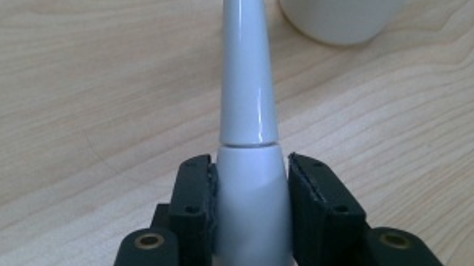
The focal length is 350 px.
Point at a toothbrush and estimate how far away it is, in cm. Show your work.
Location: (253, 253)
Endpoints: (217, 164), (282, 164)
Size in the image = 282 - 217 = 65 px
Physical size ~ 1.8 cm
Distance from the camera = focal length * physical size / size in the image = 350 * 1.8 / 65 = 9.7 cm
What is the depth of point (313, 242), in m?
0.08
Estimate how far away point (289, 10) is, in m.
0.20
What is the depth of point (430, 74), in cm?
21.0
